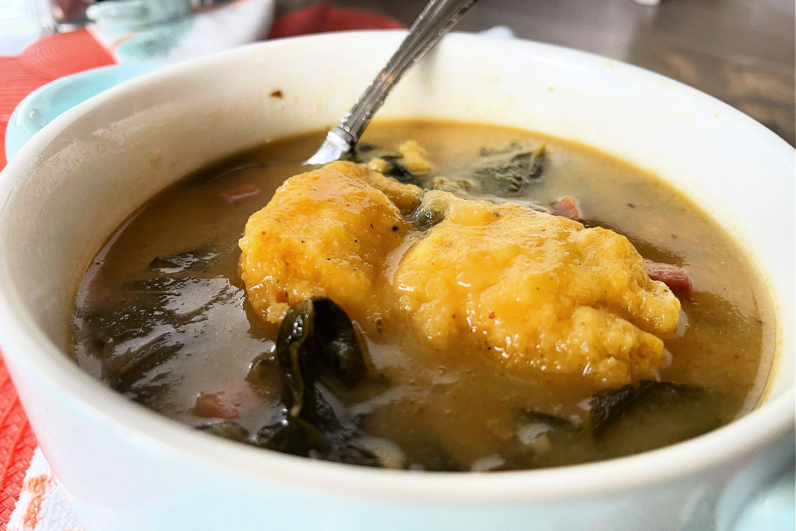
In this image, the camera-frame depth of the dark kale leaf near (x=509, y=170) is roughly 22.8 cm.
